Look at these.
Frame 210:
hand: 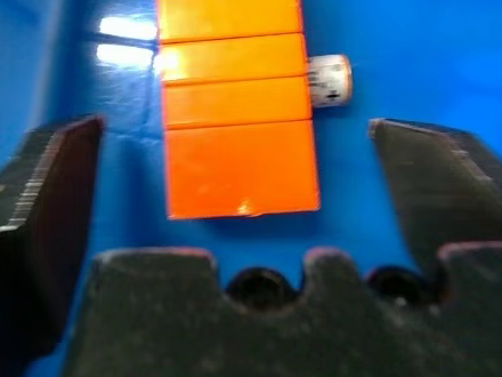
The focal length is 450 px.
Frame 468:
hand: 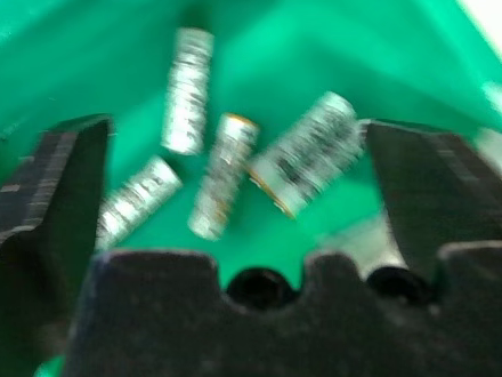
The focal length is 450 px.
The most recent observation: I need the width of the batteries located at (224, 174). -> about 14 mm
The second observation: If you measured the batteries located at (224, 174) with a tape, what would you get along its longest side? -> about 48 mm
